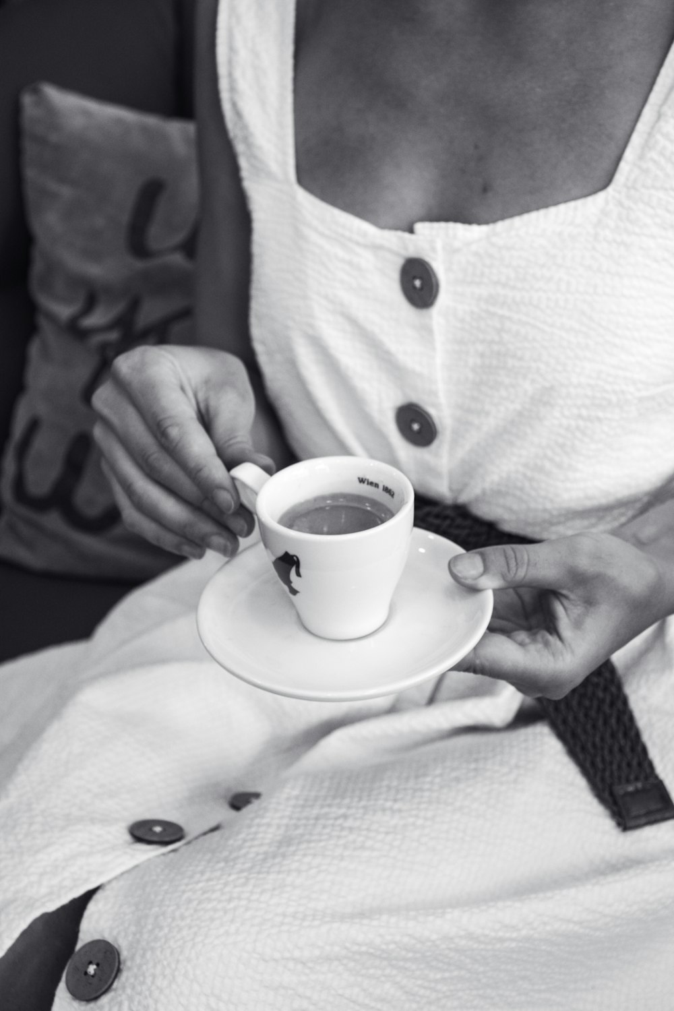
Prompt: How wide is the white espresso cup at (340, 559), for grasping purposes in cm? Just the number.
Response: 5.9

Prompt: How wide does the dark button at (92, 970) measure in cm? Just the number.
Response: 2.5

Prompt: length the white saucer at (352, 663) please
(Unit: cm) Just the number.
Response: 11.3

